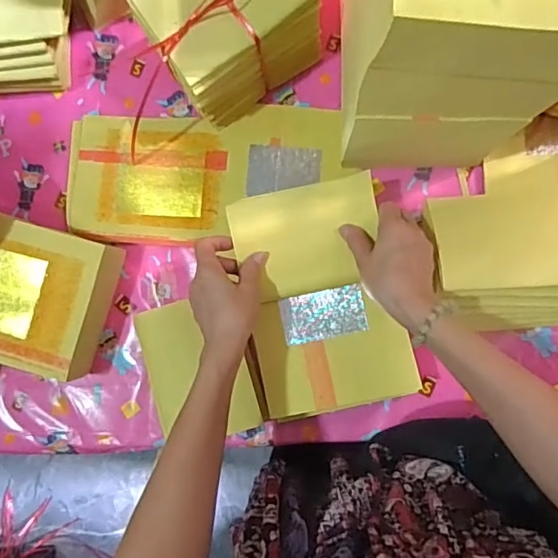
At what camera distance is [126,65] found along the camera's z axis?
667 millimetres

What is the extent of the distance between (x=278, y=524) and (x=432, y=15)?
0.454m

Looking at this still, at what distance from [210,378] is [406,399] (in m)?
0.271

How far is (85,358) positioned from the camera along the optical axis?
604mm

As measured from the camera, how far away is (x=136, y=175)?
65.2 cm

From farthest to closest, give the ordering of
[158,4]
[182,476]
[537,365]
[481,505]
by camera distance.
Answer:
[537,365] → [158,4] → [481,505] → [182,476]

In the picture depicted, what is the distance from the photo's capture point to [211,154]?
2.140 feet

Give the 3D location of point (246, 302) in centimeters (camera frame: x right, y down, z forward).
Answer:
(-3.2, 2.3, 50.8)

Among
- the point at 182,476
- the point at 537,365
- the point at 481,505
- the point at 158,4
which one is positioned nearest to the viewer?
the point at 182,476

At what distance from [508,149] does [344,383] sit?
0.330 meters

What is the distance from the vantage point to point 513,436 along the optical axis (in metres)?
0.405

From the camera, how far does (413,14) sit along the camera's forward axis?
337mm

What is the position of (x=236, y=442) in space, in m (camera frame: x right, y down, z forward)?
(-0.051, 0.196, 0.631)

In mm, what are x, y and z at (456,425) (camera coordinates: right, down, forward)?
(163, 136, 496)

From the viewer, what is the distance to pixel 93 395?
2.111 ft

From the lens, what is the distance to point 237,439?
0.633 meters

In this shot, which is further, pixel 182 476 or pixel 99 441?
pixel 99 441

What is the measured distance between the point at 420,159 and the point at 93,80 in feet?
1.376

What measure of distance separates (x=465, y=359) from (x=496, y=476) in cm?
12.7

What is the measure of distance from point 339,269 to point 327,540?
10.50 inches

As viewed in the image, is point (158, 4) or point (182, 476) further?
point (158, 4)

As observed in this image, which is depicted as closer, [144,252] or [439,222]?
[439,222]

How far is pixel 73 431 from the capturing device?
635mm
